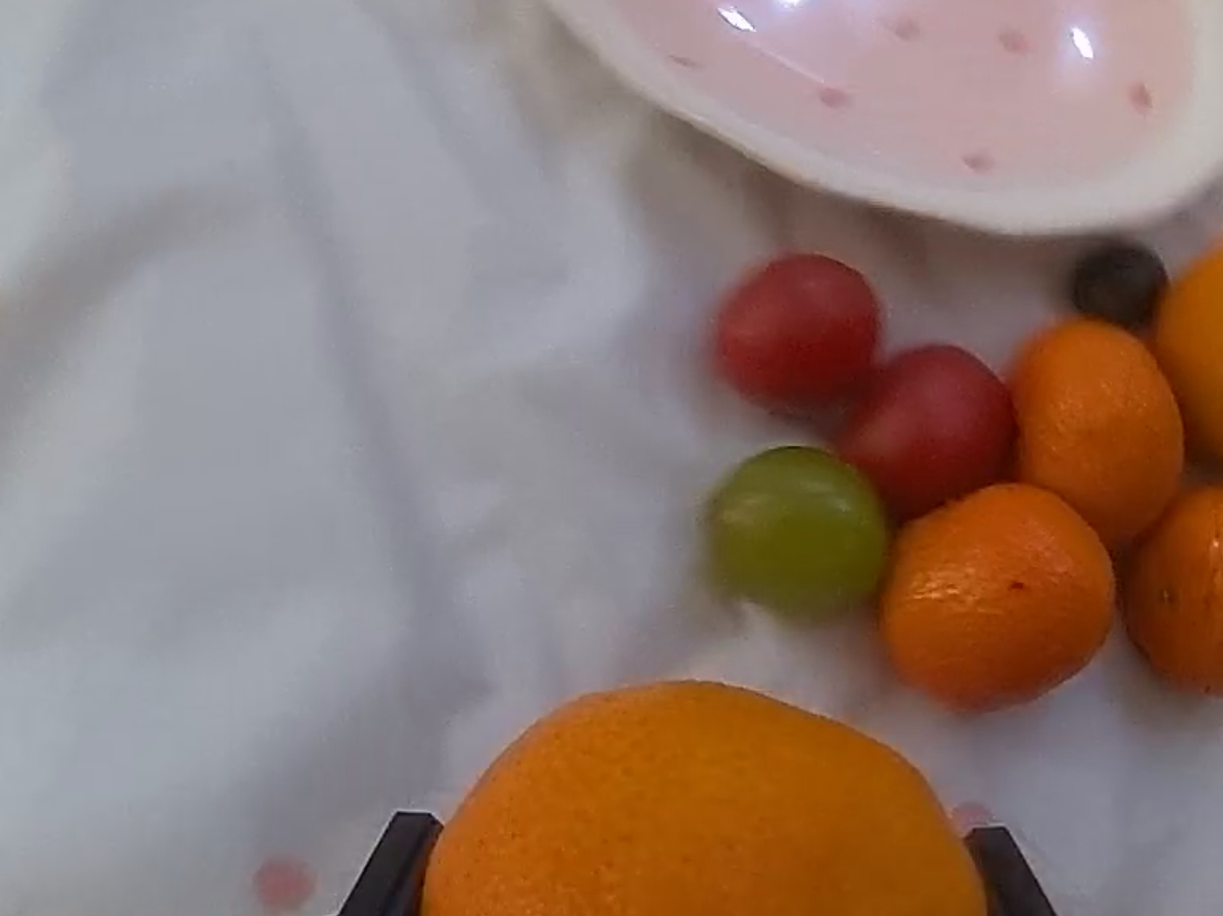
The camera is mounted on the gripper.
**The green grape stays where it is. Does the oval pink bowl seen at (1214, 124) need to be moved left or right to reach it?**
Left

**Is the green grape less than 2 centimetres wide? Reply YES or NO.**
NO

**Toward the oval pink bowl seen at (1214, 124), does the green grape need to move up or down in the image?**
Up

